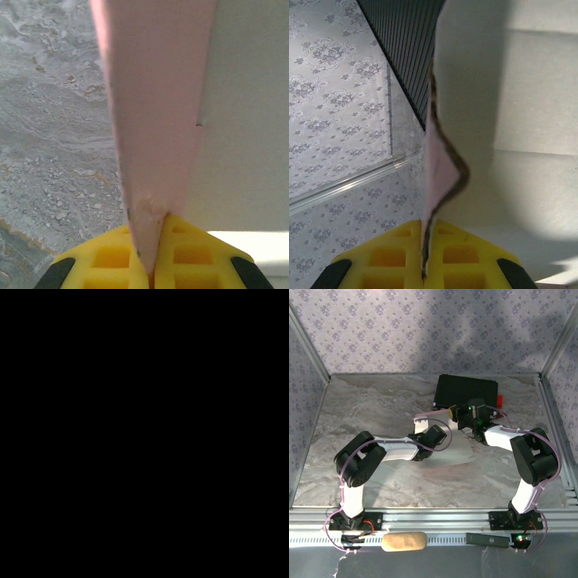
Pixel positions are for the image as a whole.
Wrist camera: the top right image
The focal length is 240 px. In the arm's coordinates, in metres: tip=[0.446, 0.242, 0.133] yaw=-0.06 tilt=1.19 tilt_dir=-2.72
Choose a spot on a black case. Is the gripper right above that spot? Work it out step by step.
Black case: at (403, 36)
Spot straight below the gripper: (560, 168)
Gap right in the picture ≈ -0.120 m
Gap up in the picture ≈ 0.018 m
Picture right, in the arm's axes = (cos(yaw), sin(yaw)) = (cos(-0.06), sin(-0.06)) = (0.998, -0.060)
Picture up, in the arm's axes = (-sin(yaw), cos(yaw)) = (0.060, 0.998)
Move = gap right × picture right + gap up × picture up = -0.120 × (0.998, -0.060) + 0.018 × (0.060, 0.998) = (-0.119, 0.025) m
Target = tip + move = (0.446, 0.242) + (-0.119, 0.025) = (0.327, 0.267) m
Distance to move = √((-0.119)² + 0.025²) = 0.122 m
Lined up (within 0.02 m)? 0.122 ≥ 0.02, so no
